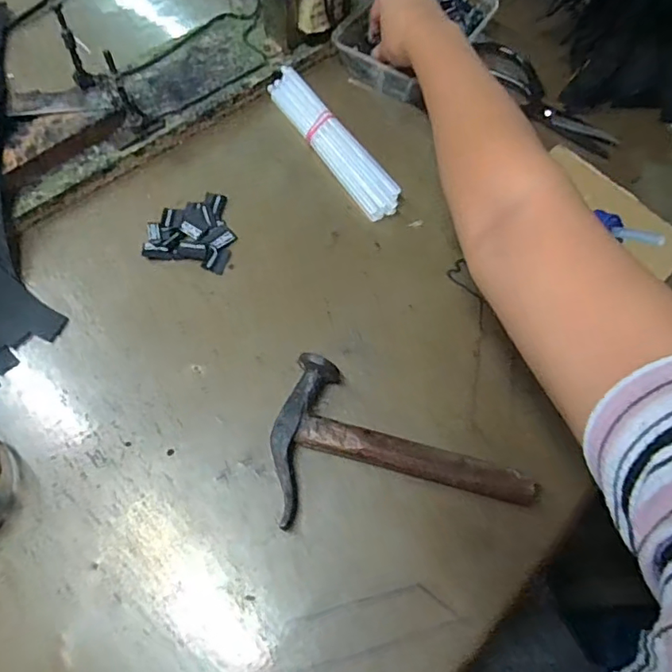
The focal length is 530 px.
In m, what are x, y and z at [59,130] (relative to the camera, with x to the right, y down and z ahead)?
(-0.241, -0.178, 0.458)

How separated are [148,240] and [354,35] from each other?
318 millimetres

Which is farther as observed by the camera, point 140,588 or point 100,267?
point 100,267

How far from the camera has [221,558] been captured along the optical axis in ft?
1.156

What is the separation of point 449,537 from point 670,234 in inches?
13.87

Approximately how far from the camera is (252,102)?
53.4cm

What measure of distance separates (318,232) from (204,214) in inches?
4.02

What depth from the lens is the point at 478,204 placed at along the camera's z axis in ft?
1.083

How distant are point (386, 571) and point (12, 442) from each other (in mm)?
279

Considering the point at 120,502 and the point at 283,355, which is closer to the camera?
the point at 120,502

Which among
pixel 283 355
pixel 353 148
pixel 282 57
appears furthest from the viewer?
pixel 282 57

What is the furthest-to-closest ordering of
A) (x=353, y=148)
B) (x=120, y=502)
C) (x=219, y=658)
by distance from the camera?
1. (x=353, y=148)
2. (x=120, y=502)
3. (x=219, y=658)

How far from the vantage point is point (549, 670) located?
44.4 cm

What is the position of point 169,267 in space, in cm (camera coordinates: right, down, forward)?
(-14.1, -5.8, 44.6)

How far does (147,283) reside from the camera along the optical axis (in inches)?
17.32

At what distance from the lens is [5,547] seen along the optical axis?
0.349 meters

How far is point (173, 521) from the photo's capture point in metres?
0.360

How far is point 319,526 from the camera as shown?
1.195ft

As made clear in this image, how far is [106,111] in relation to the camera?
470mm

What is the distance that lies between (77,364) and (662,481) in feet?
1.264

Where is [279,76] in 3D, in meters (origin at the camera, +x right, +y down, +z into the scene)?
(-0.057, -0.259, 0.527)

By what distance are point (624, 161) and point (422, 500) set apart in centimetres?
39.4

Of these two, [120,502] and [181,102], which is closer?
[120,502]
